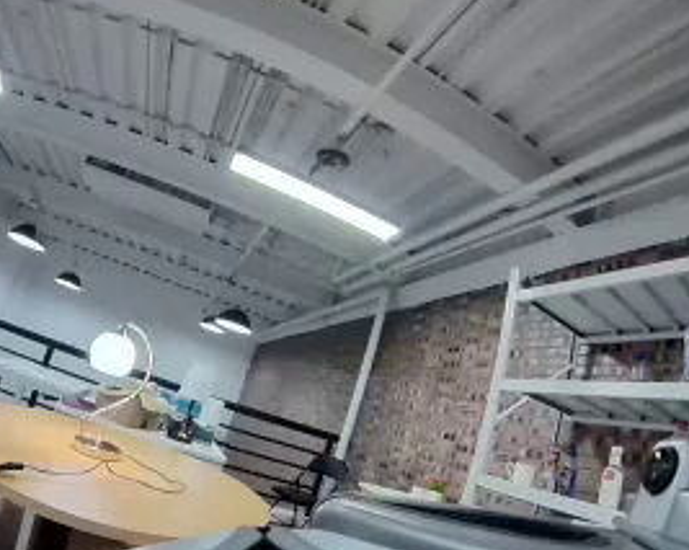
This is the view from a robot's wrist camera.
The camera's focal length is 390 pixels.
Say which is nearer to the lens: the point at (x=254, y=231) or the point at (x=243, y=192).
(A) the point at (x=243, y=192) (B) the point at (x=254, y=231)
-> (A) the point at (x=243, y=192)
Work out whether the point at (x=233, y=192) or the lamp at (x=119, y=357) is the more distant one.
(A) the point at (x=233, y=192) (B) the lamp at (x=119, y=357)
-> (A) the point at (x=233, y=192)
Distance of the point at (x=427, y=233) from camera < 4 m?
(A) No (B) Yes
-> (B) Yes
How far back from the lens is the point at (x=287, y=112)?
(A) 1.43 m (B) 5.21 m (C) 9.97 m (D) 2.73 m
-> (D) 2.73 m
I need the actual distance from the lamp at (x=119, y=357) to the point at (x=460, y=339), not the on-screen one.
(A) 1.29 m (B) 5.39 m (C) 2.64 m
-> (C) 2.64 m
